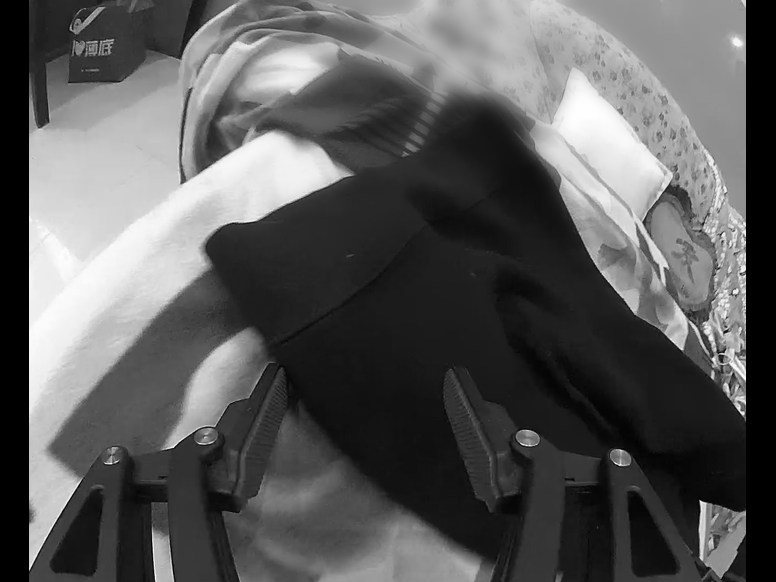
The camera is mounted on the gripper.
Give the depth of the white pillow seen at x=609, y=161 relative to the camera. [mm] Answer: 622mm
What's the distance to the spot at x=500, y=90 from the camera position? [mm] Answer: 678mm
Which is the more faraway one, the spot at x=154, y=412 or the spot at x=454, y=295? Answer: the spot at x=454, y=295
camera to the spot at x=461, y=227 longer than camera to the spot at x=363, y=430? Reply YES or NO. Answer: YES
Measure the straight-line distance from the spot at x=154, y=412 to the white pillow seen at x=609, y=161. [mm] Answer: 880mm
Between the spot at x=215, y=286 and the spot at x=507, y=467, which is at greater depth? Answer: the spot at x=215, y=286
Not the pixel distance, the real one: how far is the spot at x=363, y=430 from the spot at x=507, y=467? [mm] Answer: 65mm
